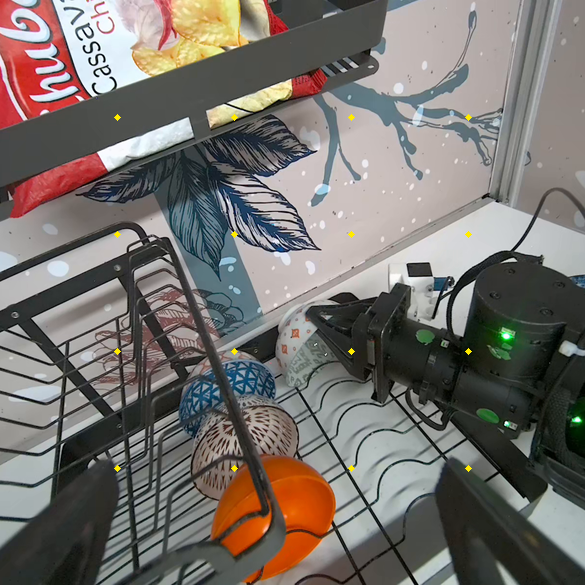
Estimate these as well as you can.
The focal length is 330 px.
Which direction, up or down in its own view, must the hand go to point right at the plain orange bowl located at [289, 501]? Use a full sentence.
Aiming the end effector at the plain orange bowl located at [289, 501] requires, in the camera image, a move down.
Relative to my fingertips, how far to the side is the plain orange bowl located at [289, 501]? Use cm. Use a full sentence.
The left-right offset of the plain orange bowl located at [289, 501] with respect to the end effector is 1.6 centimeters to the right.
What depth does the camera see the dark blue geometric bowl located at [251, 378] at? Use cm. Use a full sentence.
Seen from the camera, the dark blue geometric bowl located at [251, 378] lies at a depth of 36.9 centimeters.
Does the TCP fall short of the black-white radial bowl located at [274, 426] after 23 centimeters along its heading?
no
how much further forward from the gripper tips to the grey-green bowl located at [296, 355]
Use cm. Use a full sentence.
The forward distance from the fingertips along the gripper's pointing direction to the grey-green bowl located at [296, 355] is 28.0 centimeters.
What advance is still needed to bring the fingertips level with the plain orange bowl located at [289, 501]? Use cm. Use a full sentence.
The remaining forward travel before the fingers are even with the plain orange bowl located at [289, 501] is 12.4 centimeters.
